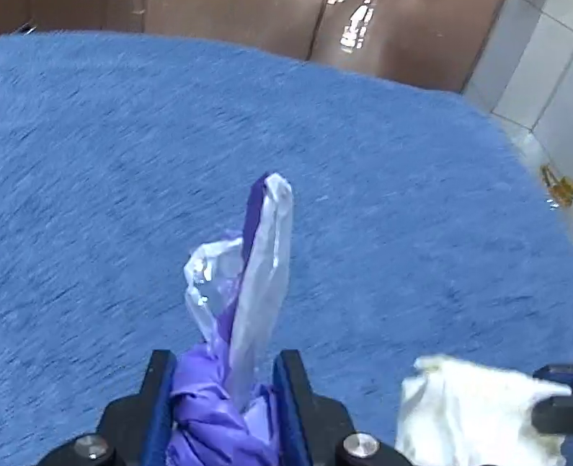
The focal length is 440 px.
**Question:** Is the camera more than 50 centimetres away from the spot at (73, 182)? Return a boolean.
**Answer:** false

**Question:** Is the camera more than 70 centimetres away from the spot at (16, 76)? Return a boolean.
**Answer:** false

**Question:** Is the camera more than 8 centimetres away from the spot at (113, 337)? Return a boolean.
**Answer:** true

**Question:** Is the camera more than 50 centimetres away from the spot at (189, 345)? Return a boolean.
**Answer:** false

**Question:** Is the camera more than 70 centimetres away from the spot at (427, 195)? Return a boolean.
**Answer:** false

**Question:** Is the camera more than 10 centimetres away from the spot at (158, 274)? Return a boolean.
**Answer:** true

